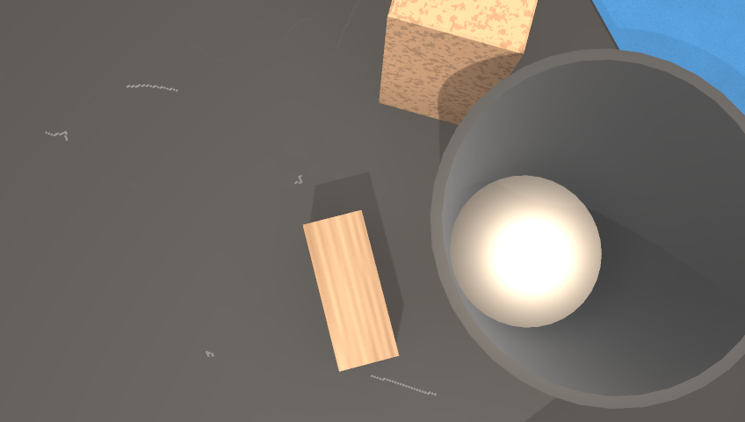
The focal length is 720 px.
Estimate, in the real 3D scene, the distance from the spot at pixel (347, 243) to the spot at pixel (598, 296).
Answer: 9.6 cm
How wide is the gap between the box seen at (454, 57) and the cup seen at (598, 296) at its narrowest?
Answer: 0.7 cm
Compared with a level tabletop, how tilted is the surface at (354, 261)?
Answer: 0 deg
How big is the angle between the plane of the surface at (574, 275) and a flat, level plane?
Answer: 0 deg
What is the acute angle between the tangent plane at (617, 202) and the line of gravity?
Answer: 8 deg
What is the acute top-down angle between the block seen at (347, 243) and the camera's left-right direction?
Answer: 76 deg
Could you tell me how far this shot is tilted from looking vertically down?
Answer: 7 deg
